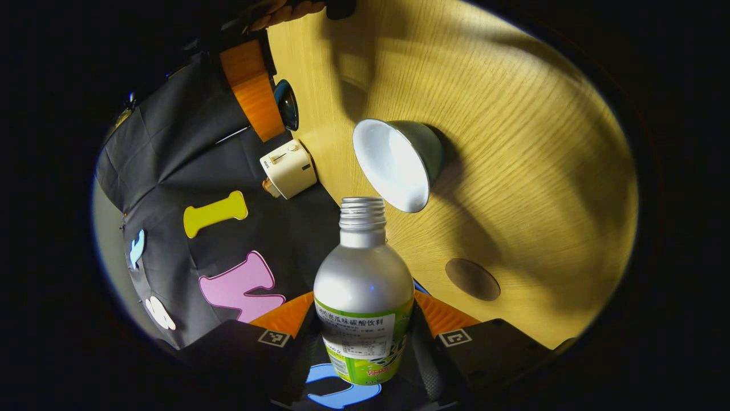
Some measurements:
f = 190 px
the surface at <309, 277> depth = 0.518 m
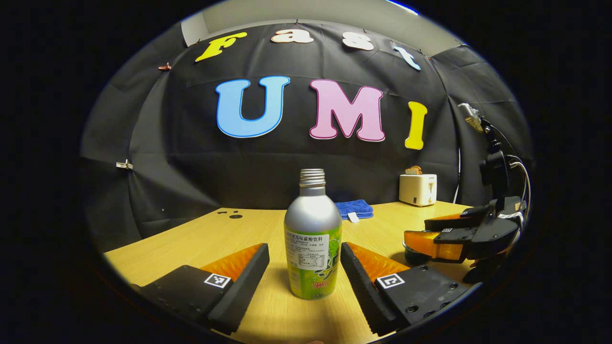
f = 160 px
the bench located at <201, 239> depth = 0.316 m
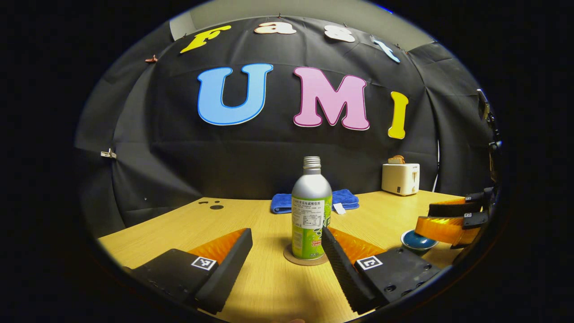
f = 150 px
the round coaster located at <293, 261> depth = 0.202 m
